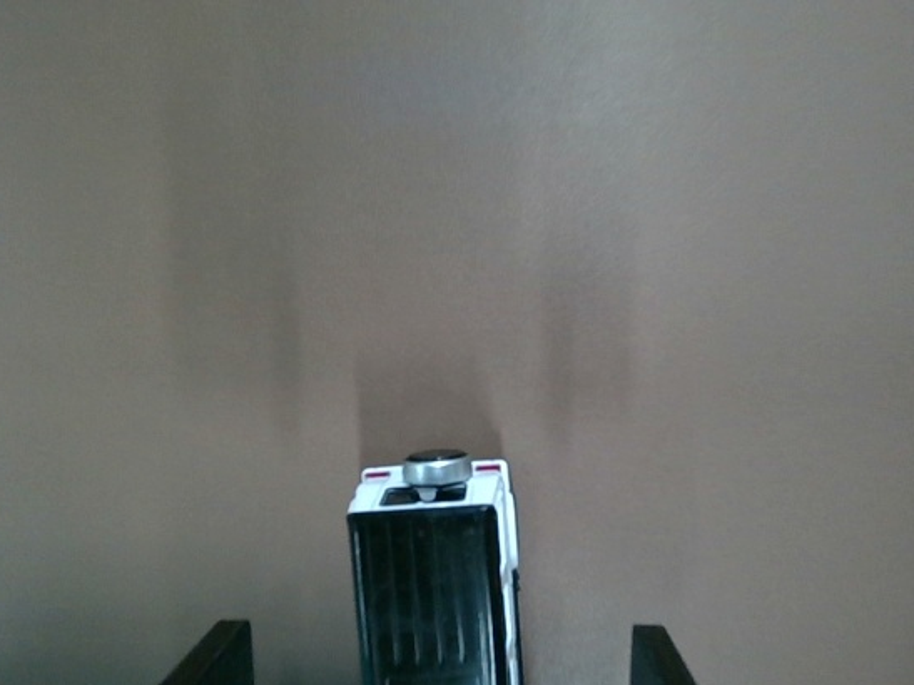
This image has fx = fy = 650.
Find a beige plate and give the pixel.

Not in the image.

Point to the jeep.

(435, 625)

